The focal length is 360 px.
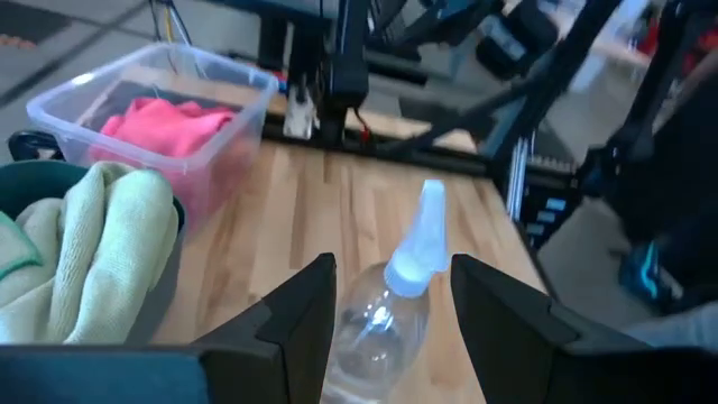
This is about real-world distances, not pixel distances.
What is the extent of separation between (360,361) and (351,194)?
0.355 m

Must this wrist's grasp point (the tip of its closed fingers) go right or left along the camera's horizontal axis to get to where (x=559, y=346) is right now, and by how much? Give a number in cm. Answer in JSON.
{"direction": "right", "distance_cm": 2.2}

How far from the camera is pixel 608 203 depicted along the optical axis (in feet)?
7.876

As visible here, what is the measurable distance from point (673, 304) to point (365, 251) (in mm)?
1964

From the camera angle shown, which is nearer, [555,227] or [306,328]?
[306,328]

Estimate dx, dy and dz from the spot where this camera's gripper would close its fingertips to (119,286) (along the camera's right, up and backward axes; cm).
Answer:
(-16.8, -3.4, -12.5)

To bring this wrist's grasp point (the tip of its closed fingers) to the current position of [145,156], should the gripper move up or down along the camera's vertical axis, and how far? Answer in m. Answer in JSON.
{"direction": "up", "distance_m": 0.067}

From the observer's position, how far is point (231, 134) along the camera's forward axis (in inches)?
16.59

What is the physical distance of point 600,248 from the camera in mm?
2099

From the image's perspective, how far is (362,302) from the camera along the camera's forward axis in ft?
0.928

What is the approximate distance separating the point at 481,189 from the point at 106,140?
0.637m

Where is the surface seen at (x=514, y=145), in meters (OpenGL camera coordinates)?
(0.299, 0.118, -0.712)

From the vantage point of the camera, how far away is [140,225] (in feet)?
0.879

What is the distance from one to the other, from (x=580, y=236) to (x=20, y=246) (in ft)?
8.007

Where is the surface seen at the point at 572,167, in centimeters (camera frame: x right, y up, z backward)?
(50.1, 9.0, -85.9)

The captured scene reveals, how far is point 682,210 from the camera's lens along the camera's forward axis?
1966 millimetres

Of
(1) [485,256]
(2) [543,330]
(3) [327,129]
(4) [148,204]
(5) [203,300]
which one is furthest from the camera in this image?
(3) [327,129]

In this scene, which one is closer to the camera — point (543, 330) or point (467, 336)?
point (543, 330)

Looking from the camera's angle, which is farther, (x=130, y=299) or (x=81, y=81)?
(x=81, y=81)

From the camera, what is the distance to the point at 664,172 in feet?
6.793

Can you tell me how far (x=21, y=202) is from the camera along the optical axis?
35.3cm

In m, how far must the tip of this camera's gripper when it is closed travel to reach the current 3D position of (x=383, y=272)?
0.167

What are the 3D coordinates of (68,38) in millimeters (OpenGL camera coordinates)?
(-1838, 1044, -2254)

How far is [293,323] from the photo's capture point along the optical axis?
2.56 inches

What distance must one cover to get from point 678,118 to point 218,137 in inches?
100.77

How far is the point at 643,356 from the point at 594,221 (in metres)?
2.671

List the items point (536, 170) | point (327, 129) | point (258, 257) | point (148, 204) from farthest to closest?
1. point (536, 170)
2. point (327, 129)
3. point (258, 257)
4. point (148, 204)
